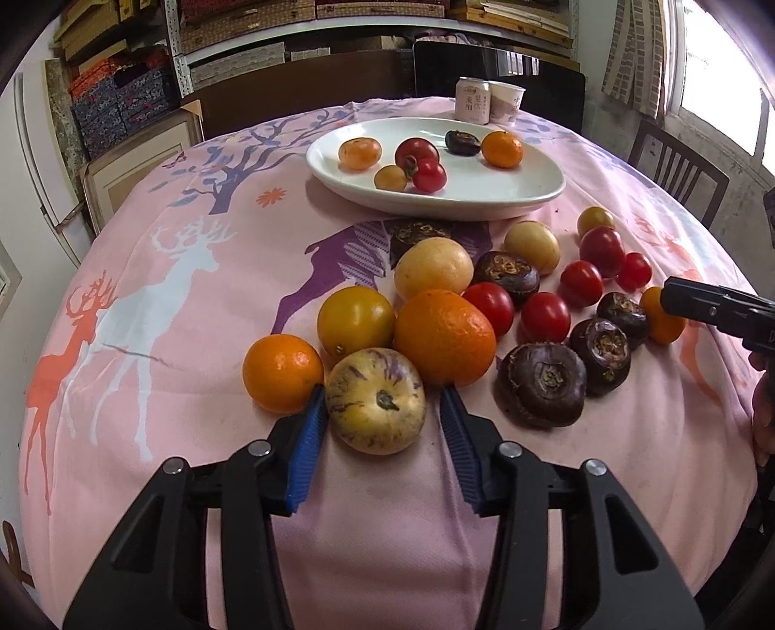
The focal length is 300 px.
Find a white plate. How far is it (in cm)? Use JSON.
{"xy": [480, 191], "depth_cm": 25.0}
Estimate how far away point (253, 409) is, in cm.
13.2
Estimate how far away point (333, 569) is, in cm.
8.4
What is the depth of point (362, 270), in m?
0.193
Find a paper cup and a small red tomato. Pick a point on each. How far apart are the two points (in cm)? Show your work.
Paper cup: at (504, 95), depth ≈ 39.5 cm
Small red tomato: at (496, 305), depth ≈ 13.9 cm
Offset across the image ≈ 43.3 cm
Depth offset = 39.5 − 13.9 = 25.6 cm
Total distance = √(offset across the image² + depth offset²) = √(43.3² + 25.6²) = 50.3 cm
